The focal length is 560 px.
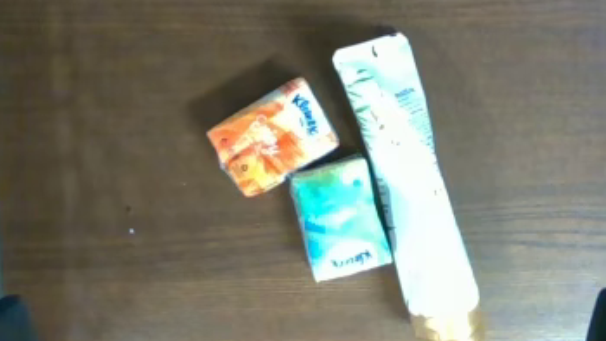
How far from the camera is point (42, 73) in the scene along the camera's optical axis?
1.282 feet

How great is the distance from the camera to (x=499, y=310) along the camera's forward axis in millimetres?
412

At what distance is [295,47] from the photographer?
391 mm

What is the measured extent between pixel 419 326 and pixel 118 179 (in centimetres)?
22.8

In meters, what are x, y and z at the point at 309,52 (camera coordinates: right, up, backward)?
(0.004, 0.083, -0.391)

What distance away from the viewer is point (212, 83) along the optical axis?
0.393 metres

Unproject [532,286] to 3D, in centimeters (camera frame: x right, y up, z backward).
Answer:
(16.7, -8.4, -41.0)

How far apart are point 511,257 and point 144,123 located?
27.9cm

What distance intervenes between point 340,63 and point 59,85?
0.198m

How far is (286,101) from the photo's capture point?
368mm

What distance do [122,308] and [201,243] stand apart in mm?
73

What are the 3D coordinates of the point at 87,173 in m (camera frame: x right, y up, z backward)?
(-0.151, -0.002, -0.398)

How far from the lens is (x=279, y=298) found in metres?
0.409

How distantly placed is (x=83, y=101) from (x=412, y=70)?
22.7 centimetres

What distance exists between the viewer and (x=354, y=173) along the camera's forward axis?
37.0 centimetres

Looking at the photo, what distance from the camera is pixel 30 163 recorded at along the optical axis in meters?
0.397

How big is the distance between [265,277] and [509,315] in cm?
17.9

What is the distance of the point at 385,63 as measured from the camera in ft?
1.176
